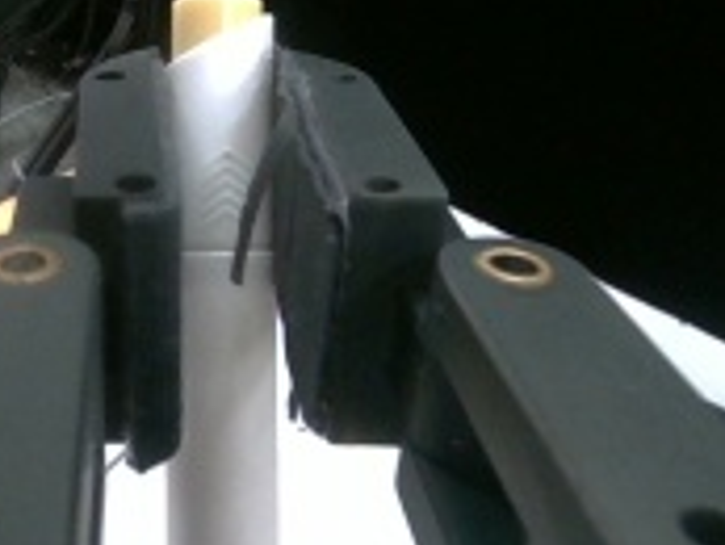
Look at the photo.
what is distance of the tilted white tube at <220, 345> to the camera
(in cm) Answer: About 11.3 cm
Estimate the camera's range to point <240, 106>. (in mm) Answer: About 114 mm
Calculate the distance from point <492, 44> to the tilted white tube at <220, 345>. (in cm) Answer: About 129.3 cm
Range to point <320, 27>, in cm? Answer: About 143.9 cm
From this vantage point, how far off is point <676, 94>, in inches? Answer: About 50.7 in
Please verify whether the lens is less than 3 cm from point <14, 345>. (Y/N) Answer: N
